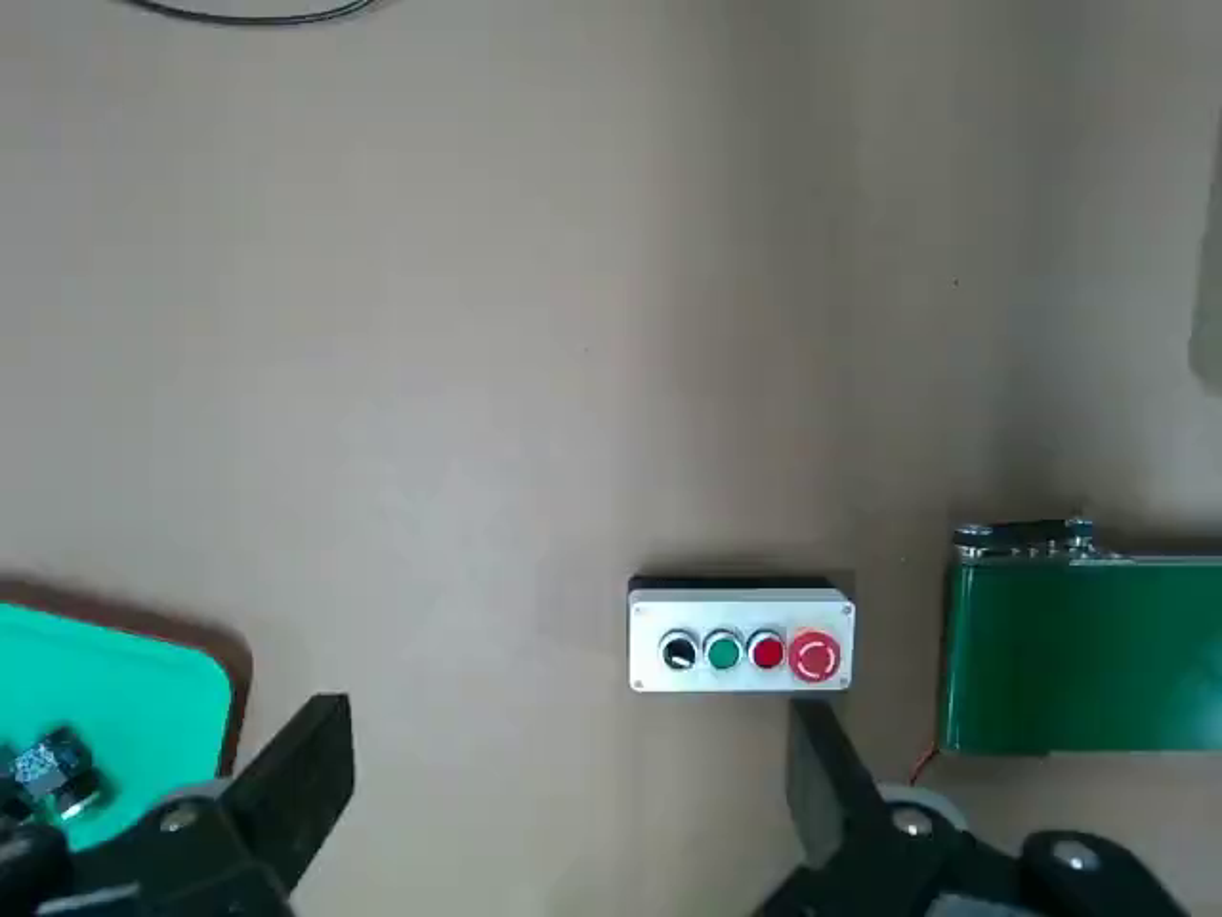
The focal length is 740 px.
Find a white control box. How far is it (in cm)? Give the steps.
Pixel: (697, 639)
Edges: (629, 636), (852, 636)
Size in pixels = 852 - 629 = 223 px
Real size ~ 16.9 cm
Depth = focal length * real size / size in pixels = 740 * 16.9 / 223 = 56.1 cm
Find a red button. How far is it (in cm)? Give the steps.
Pixel: (816, 650)
Edges: (789, 657), (841, 657)
Size in pixels = 841 - 789 = 52 px
Real size ~ 3.8 cm
Depth = focal length * real size / size in pixels = 740 * 3.8 / 52 = 54.1 cm
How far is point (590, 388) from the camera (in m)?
0.60
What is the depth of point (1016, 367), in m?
0.60
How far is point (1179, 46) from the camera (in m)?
0.56
